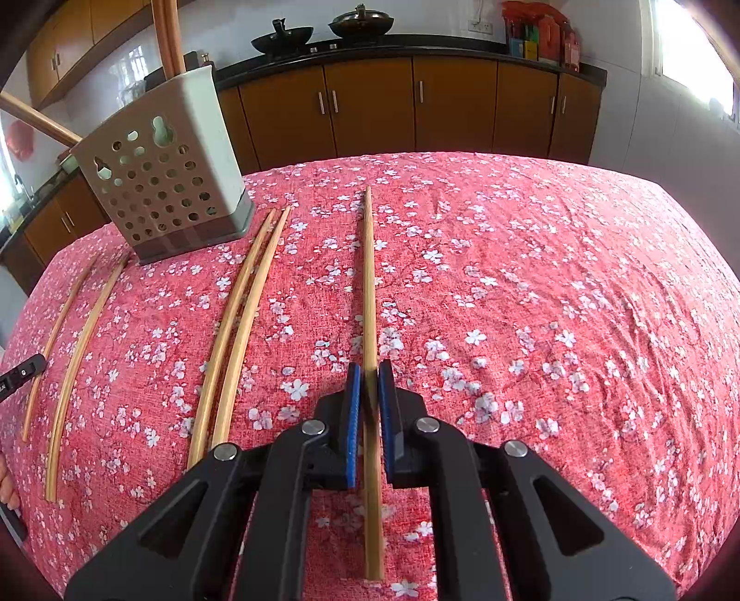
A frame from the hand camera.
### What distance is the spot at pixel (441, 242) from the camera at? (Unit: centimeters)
18.9

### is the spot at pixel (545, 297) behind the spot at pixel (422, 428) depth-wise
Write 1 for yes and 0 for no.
1

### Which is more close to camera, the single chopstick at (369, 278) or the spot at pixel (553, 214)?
single chopstick at (369, 278)

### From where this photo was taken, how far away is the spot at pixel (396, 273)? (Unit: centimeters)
17.3

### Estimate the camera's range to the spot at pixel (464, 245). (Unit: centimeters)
18.6

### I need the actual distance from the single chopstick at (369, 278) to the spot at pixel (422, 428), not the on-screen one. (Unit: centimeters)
10.5

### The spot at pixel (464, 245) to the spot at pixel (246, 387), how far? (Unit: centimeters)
16.0

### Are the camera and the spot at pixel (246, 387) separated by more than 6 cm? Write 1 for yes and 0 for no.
1

